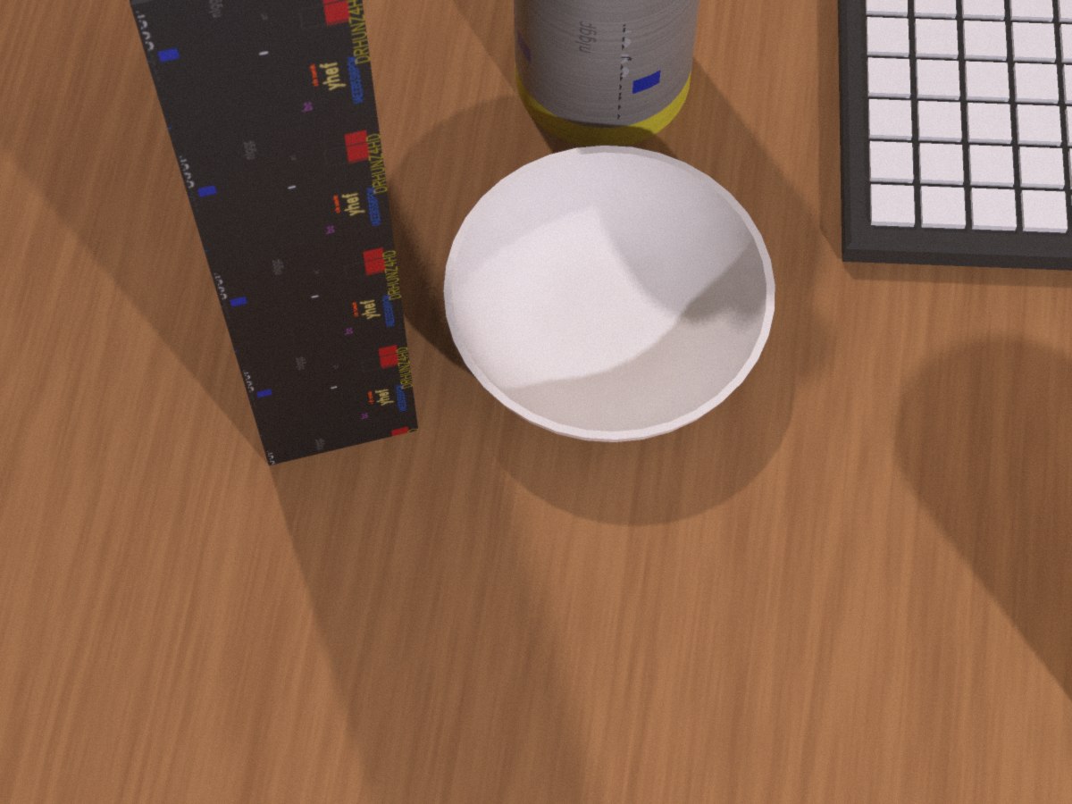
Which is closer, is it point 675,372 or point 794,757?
point 794,757

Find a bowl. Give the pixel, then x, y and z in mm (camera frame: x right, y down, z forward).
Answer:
(609, 293), at (28, -41, 797)

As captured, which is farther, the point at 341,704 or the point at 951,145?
the point at 951,145

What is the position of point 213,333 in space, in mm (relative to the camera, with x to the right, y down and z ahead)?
(-121, -26, 794)

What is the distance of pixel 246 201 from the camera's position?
60.5 centimetres

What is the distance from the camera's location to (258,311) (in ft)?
2.18

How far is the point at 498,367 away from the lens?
0.77 metres

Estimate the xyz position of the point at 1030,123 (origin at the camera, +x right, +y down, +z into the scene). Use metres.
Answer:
(0.190, -0.107, 0.812)

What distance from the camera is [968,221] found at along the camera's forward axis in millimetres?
798

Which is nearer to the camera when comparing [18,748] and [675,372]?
[18,748]

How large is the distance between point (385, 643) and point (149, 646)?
83mm

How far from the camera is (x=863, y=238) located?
0.80m

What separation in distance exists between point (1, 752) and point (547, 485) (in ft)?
0.70

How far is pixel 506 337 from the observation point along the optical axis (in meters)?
0.79

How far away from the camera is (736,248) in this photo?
78.5 centimetres

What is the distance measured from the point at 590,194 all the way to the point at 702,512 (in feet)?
0.43

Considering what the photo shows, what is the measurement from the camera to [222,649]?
2.437 feet

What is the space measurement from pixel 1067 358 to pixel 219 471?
0.32 m
